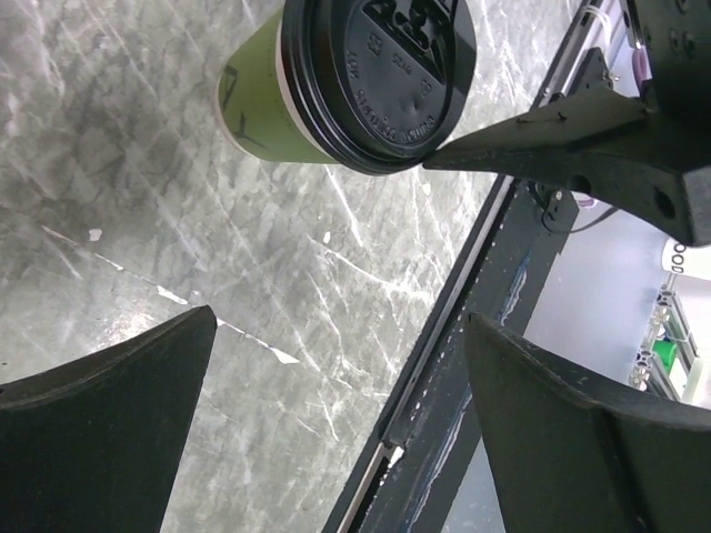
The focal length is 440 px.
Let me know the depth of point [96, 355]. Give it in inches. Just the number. 3.9
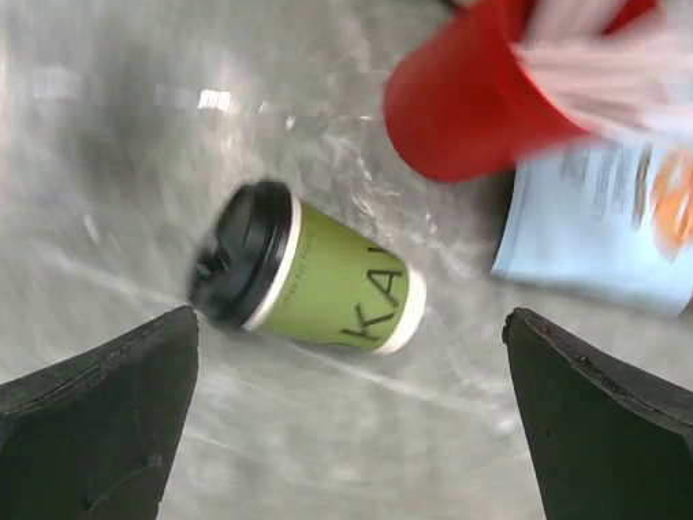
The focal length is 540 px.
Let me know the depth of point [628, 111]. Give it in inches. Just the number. 10.8
